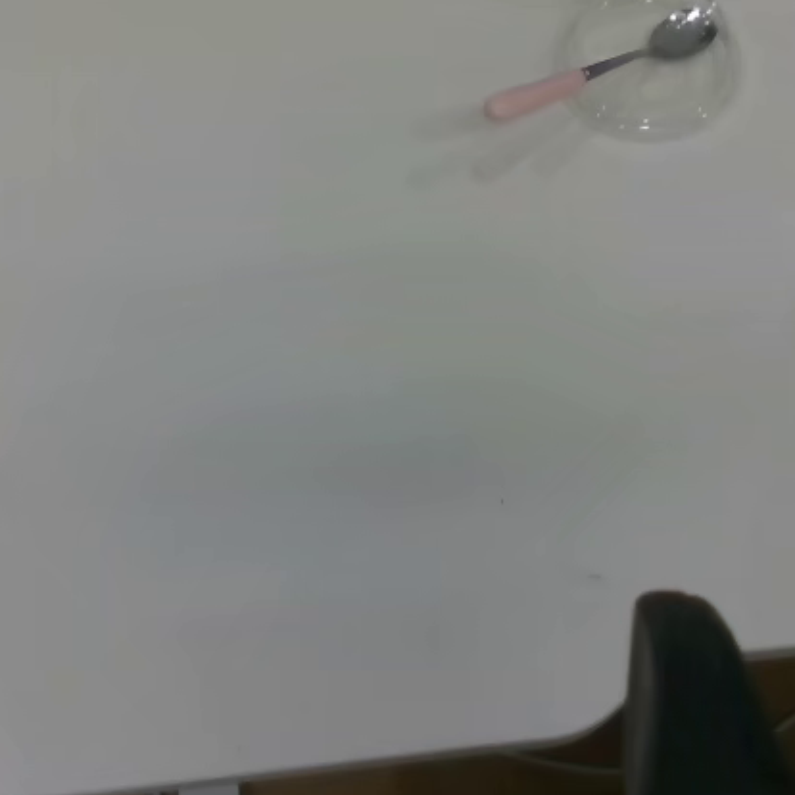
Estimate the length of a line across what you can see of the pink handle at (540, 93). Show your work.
Real span ≈ 5.2 cm
Opposite edges: (484, 112), (585, 79)
Span in the image = sqrt((585 - 484)^2 + (112 - 79)^2) = 106 px
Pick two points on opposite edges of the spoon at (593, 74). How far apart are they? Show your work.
Real span ≈ 12.1 cm
Opposite edges: (494, 120), (711, 21)
Span in the image = sqrt((711 - 494)^2 + (120 - 21)^2) = 239 px
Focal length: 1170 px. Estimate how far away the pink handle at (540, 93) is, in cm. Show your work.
Distance from the camera = focal length * real span / span in the image = 1170 * 5.2 / 106 = 57.4 cm
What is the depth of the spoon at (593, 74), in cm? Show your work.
Distance from the camera = focal length * real span / span in the image = 1170 * 12.1 / 239 = 59.2 cm
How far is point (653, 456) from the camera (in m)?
0.498
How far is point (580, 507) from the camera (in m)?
0.489
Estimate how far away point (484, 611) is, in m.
0.472
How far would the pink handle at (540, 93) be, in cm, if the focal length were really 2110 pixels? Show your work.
Distance from the camera = focal length * real span / span in the image = 2110 * 5.2 / 106 = 103.5 cm
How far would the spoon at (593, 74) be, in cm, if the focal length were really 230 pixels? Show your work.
Distance from the camera = focal length * real span / span in the image = 230 * 12.1 / 239 = 11.6 cm
